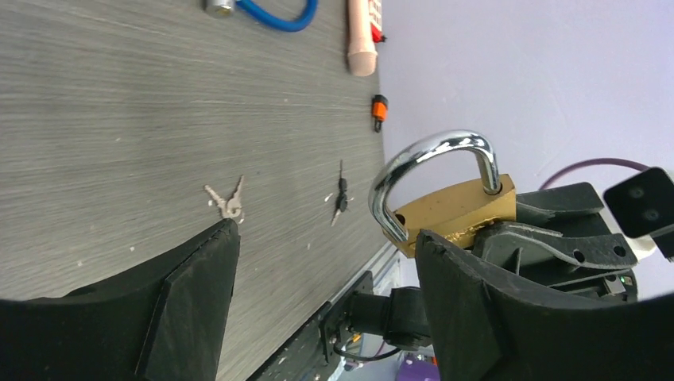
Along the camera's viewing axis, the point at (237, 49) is 347 mm out.
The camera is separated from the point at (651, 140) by 603 mm.
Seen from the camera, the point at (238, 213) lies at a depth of 344 mm.
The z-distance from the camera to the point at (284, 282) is 418 mm.
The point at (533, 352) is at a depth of 63 mm.
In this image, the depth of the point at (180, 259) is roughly 99 mm.
